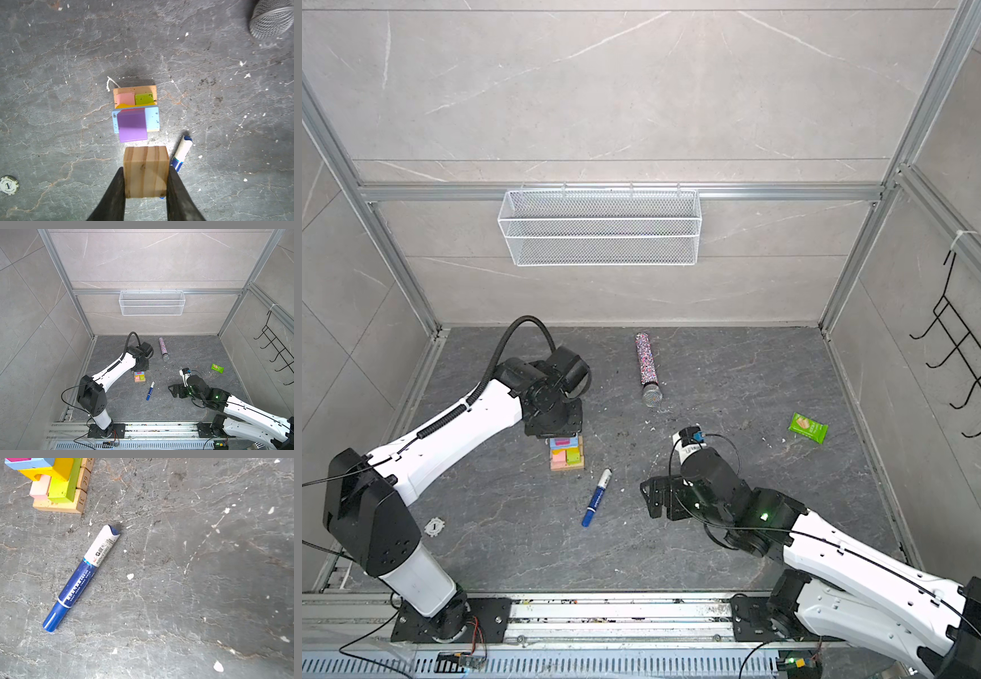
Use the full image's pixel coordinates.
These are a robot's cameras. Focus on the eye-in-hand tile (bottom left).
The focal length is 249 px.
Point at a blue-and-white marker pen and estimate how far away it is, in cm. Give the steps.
Position in the image: (82, 578)
Opposite edges: (47, 631), (114, 526)
Apparent span = √((114 - 47)² + (631 - 526)²) = 125 px
Actual span ≈ 13.1 cm
Depth = focal length × actual span / apparent span = 249 × 13.1 / 125 = 26.1 cm
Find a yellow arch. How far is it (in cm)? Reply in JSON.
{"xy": [59, 468], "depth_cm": 27.9}
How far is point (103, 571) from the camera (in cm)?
27.8
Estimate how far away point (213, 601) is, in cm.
22.2
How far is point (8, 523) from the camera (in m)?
0.37
